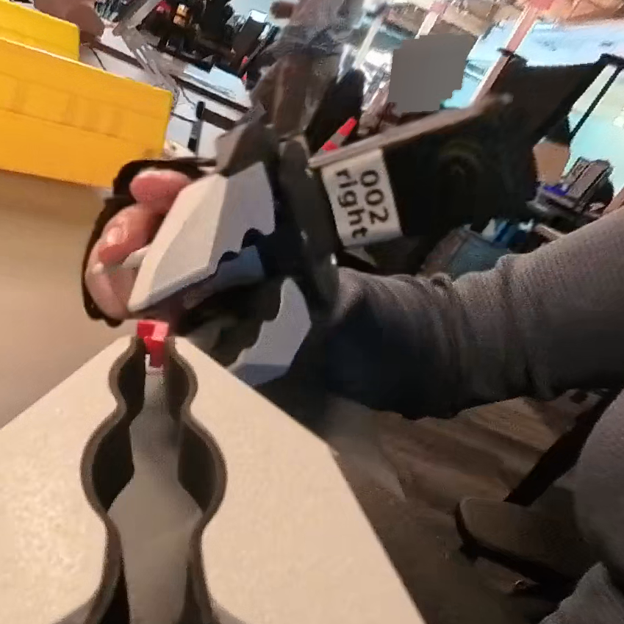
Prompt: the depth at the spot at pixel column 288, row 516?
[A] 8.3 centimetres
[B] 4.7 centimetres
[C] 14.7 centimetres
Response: A

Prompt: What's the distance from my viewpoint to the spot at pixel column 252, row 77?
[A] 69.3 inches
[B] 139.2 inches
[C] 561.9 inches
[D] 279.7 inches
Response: B

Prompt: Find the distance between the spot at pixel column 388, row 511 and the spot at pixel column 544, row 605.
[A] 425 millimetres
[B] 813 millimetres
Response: A

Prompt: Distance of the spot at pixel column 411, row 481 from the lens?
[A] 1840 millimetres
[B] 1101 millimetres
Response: A

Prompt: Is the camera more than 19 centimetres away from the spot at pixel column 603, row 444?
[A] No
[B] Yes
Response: B

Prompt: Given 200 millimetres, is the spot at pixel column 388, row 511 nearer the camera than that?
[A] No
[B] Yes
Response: B

